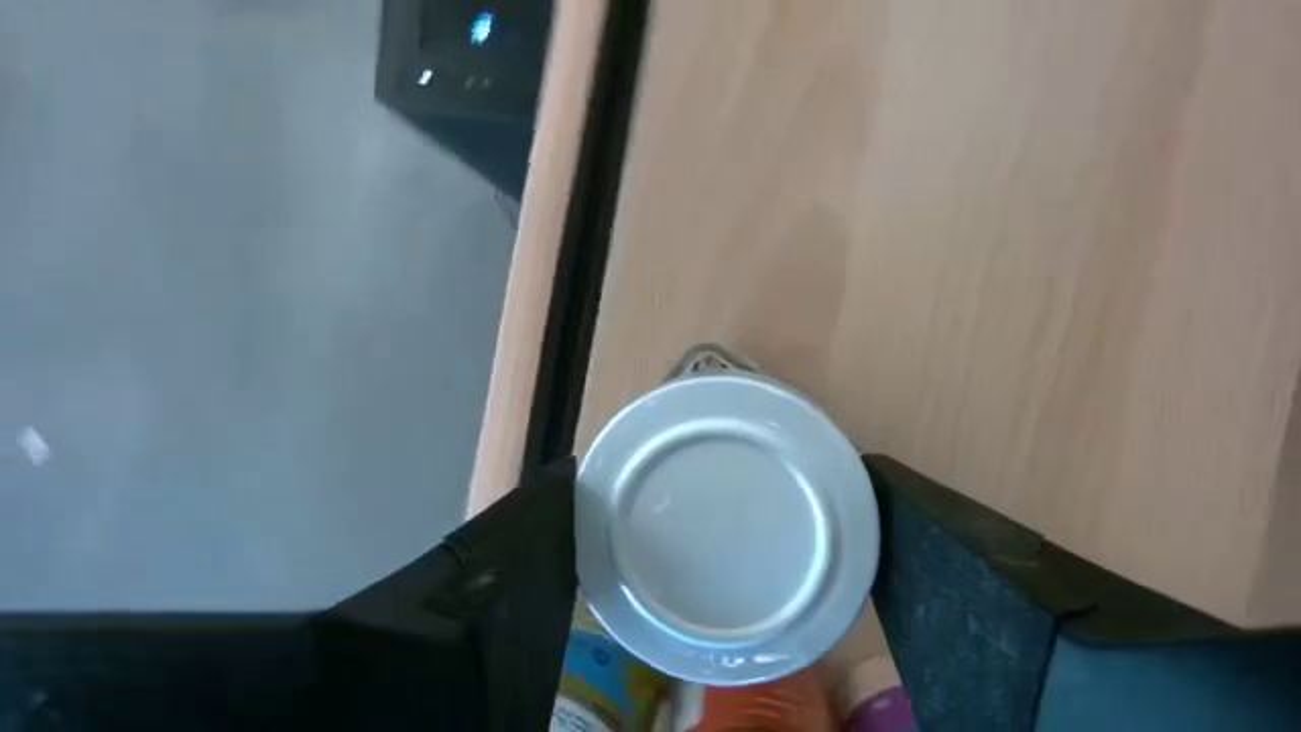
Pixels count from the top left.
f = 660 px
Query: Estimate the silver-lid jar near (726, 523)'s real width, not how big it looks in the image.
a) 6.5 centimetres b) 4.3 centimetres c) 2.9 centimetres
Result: b
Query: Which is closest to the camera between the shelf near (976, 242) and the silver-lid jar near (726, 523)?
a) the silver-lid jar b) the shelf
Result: a
